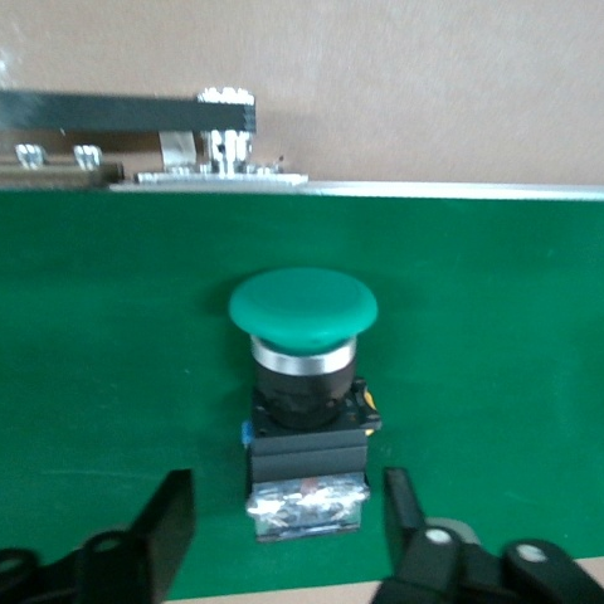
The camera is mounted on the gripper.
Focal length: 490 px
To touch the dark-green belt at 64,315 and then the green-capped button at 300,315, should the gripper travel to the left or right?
Right
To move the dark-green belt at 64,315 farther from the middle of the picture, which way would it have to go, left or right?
Left
